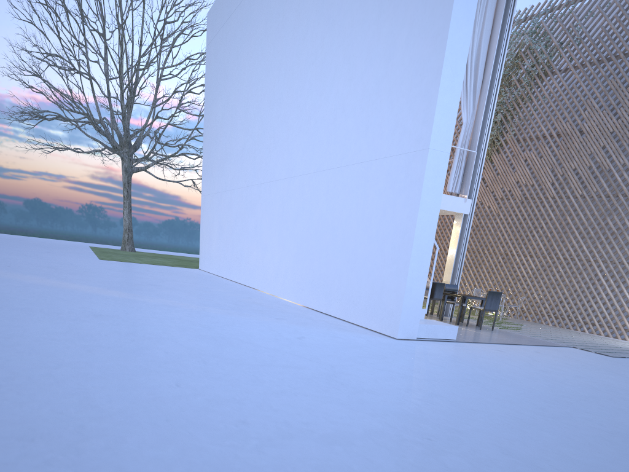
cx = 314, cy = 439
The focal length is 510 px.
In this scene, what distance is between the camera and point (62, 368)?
2188 mm

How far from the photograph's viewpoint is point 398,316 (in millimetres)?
4108

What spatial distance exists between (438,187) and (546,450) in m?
2.73

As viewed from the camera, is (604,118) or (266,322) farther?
(604,118)

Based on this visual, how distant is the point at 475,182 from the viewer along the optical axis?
19.8ft

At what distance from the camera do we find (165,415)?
1.76 m

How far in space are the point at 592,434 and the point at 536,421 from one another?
8.9 inches

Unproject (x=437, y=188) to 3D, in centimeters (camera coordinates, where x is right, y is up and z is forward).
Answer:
(92, 188, 380)

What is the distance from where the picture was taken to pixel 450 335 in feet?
14.5

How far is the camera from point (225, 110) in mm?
8271

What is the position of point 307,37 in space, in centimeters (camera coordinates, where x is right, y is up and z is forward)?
(-8, 429, 540)

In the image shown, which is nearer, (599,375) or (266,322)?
(599,375)

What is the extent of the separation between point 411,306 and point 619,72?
4992 millimetres

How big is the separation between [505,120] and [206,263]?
565 cm

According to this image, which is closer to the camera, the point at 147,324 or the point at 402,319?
the point at 147,324

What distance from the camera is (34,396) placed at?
180cm

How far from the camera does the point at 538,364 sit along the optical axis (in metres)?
3.79

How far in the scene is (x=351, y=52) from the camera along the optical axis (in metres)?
4.59

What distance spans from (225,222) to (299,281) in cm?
356

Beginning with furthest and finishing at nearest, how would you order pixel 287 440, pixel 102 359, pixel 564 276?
1. pixel 564 276
2. pixel 102 359
3. pixel 287 440

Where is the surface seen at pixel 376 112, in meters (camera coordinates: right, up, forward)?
(0.53, 2.76, 4.26)

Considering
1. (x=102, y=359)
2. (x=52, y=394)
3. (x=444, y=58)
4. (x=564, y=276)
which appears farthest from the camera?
(x=564, y=276)

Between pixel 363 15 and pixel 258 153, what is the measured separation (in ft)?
9.34
